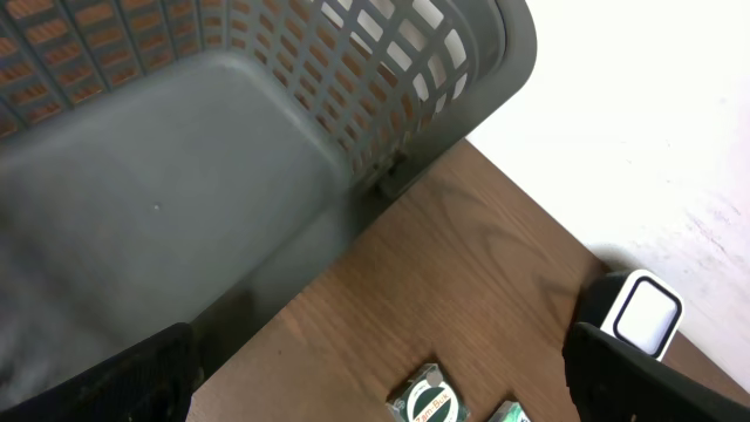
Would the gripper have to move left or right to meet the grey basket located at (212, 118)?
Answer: left
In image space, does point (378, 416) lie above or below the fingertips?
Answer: below
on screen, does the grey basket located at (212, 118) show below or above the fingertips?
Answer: above
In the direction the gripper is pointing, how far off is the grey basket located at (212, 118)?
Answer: 31.9 cm
